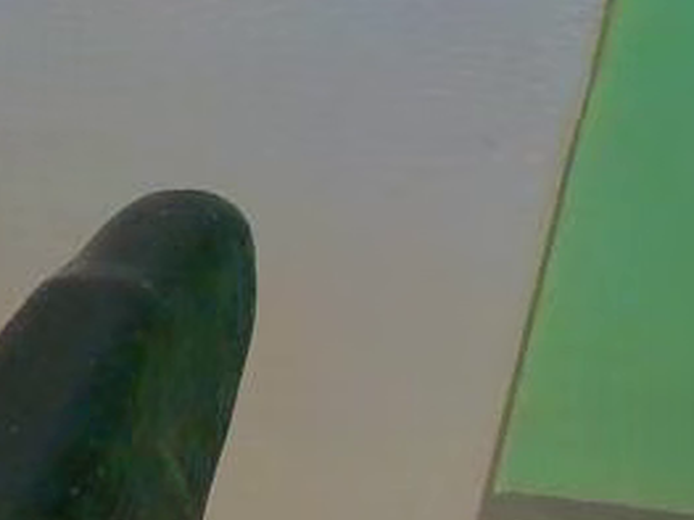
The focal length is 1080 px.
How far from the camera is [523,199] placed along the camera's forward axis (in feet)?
1.070

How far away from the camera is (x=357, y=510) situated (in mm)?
497

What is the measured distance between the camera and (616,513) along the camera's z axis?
47.3 cm

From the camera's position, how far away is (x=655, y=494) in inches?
17.33

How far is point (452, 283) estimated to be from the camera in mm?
362

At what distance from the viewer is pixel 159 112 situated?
0.317m

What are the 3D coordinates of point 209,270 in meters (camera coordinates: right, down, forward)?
(-0.011, 0.001, 0.090)

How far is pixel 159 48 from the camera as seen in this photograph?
298mm

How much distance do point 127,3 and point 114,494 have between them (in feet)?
0.779

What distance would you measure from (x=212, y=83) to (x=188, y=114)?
0.050ft

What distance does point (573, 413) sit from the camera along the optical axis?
1.320ft

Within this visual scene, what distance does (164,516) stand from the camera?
77 mm

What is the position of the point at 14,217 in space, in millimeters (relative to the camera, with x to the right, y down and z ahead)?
(-106, -15, 363)

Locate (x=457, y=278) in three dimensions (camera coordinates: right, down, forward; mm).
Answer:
(37, 6, 360)

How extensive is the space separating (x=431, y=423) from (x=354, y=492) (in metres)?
0.070

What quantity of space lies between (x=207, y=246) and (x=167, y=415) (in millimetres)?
19

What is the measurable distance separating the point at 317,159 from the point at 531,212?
0.222ft

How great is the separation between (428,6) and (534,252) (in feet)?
0.335
